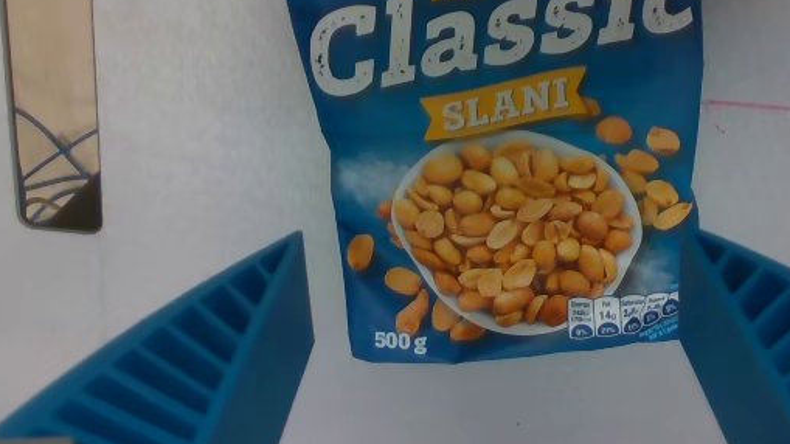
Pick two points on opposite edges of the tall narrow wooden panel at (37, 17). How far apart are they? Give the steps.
True span ~ 3.1 cm
Endpoints: (3, 19), (92, 15)
Span in pixels = sqrt((92 - 3)**2 + (19 - 15)**2) = 89 px
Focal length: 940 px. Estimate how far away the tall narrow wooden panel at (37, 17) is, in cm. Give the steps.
Depth = focal length * true span / span in pixels = 940 * 3.1 / 89 = 32.7 cm
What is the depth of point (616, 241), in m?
0.337
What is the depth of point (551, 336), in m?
0.356
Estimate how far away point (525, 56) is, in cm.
30.1
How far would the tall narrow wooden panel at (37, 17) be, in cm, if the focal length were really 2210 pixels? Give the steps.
Depth = focal length * true span / span in pixels = 2210 * 3.1 / 89 = 77.0 cm
